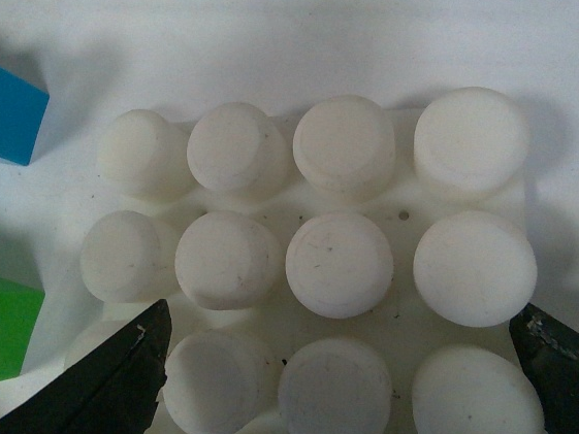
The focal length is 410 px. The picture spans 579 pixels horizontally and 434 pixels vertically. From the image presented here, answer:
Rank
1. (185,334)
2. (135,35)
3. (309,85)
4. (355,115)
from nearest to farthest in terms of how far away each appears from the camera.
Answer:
(355,115) → (185,334) → (309,85) → (135,35)

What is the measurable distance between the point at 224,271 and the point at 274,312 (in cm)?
2.1

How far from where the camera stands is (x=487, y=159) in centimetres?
8.8

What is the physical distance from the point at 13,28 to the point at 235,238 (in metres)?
0.176

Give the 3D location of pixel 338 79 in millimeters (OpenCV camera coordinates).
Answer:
(16, -46, 138)

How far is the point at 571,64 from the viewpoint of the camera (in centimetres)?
11.7

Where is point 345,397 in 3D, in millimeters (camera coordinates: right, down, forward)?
(12, 39, 88)

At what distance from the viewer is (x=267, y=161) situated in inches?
4.28

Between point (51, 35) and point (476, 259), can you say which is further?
point (51, 35)

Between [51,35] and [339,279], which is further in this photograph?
[51,35]

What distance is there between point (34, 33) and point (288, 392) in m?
0.197

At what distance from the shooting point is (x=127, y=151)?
0.116 metres

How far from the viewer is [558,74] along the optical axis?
11.7cm

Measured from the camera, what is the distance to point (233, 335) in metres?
0.101

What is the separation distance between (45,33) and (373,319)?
0.625ft

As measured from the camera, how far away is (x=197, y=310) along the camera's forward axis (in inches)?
4.74

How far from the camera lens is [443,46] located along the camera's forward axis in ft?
0.422

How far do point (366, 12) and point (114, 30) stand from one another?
4.20 inches

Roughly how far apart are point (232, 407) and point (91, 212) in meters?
0.104

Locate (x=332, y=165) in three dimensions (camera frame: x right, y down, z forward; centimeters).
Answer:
(1.0, -1.2, 9.9)

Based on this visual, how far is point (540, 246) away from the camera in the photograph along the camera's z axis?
10.9 centimetres

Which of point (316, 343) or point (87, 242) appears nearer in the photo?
point (316, 343)

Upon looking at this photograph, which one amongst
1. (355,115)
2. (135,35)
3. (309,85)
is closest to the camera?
(355,115)
